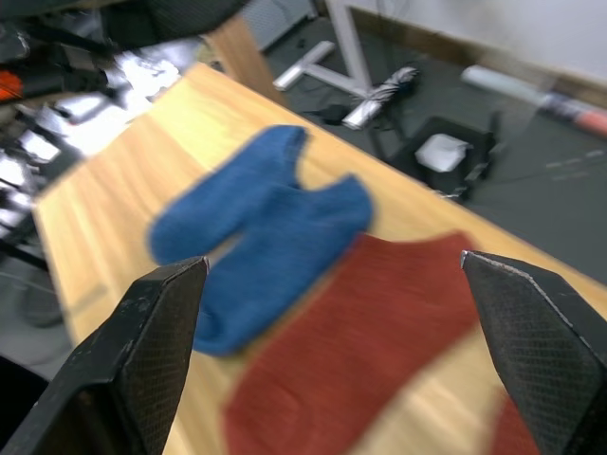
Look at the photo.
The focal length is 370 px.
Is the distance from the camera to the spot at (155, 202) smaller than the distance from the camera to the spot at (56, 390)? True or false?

false

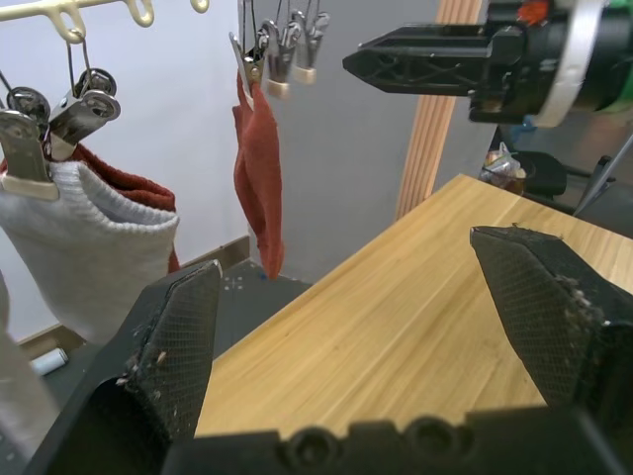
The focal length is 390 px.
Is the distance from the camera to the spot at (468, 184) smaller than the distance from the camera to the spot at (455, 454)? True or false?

false

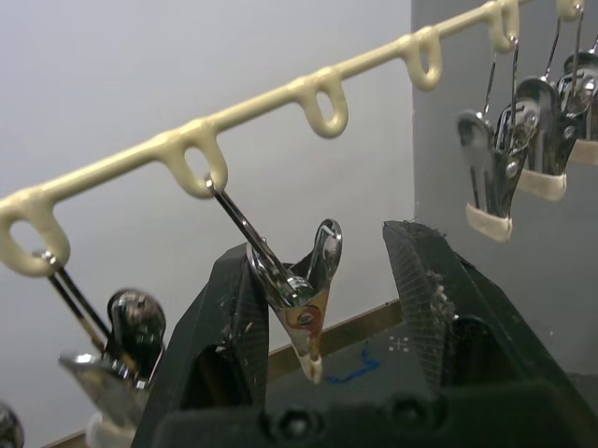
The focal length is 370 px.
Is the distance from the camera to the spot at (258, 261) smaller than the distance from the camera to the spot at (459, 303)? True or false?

false

